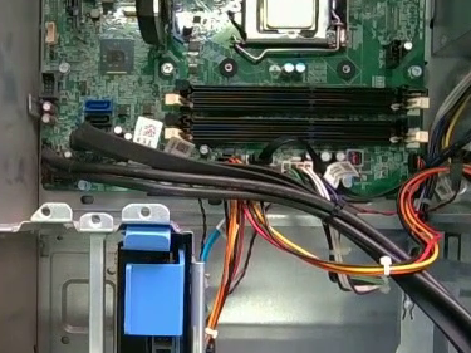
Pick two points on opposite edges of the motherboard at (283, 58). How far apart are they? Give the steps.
Physical size ≈ 24.4 cm
Opposite edges: (43, 58), (423, 58)
Size in pixels = 423 − 43 = 380 px
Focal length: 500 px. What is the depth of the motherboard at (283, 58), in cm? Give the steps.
Distance = focal length × physical size ÷ size in pixels = 500 × 24.4 ÷ 380 = 32.1 cm
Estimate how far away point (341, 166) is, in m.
0.301
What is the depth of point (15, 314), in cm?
28.1
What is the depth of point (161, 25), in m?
0.277
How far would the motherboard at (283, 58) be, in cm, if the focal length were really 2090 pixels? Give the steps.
Distance = focal length × physical size ÷ size in pixels = 2090 × 24.4 ÷ 380 = 134.2 cm
